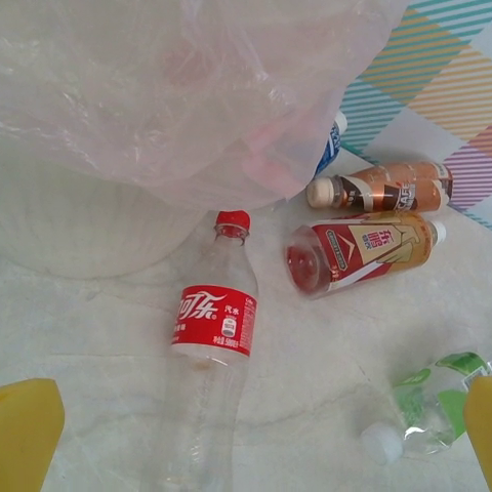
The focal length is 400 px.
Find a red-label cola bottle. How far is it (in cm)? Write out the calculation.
Pixel: (211, 328)
Edge pixels: (172, 346), (248, 357)
Span in pixels = √((248 - 172)² + (357 - 346)²) = 77 px
Physical span ≈ 5.7 cm
Distance from the camera = focal length · physical span / span in pixels = 400 · 5.7 / 77 = 29.6 cm
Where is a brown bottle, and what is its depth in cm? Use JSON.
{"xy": [388, 188], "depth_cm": 43.1}
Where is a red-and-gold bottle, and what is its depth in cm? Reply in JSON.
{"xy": [368, 249], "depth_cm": 36.8}
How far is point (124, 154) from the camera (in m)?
0.141
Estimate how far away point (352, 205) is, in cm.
43.4
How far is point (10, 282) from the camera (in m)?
0.309
